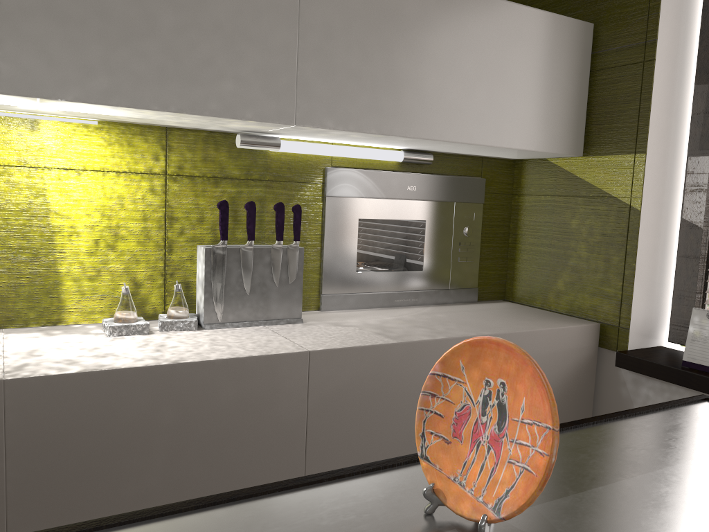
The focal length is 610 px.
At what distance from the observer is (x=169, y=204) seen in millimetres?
1737

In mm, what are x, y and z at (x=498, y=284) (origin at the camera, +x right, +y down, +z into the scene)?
(563, 72, 2397)

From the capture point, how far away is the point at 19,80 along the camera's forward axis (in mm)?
1235

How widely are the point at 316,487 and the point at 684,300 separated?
1663 millimetres

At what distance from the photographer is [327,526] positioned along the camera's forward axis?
62cm

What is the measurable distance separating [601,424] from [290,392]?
757 millimetres

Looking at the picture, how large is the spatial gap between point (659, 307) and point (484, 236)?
65 cm

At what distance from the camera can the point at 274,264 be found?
1753 mm

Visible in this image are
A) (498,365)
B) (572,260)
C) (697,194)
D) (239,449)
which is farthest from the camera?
(572,260)

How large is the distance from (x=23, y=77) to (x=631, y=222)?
1.70m

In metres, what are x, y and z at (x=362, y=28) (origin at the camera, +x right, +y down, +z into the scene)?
(0.02, -0.62, 1.60)

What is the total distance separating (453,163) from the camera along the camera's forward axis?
2218 millimetres

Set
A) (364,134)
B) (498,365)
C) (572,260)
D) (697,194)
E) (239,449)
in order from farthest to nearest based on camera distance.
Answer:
(572,260)
(697,194)
(364,134)
(239,449)
(498,365)

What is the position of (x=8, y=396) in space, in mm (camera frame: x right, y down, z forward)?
(-663, 250, 1176)

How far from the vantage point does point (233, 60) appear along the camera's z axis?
144 centimetres

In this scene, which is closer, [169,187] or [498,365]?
[498,365]

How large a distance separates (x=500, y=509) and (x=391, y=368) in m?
1.04

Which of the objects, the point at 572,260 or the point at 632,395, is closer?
the point at 632,395

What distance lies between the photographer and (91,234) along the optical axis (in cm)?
164

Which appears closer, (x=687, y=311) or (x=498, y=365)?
(x=498, y=365)

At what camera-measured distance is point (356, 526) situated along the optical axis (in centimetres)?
62

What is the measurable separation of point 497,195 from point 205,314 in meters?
1.23

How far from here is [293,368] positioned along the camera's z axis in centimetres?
147
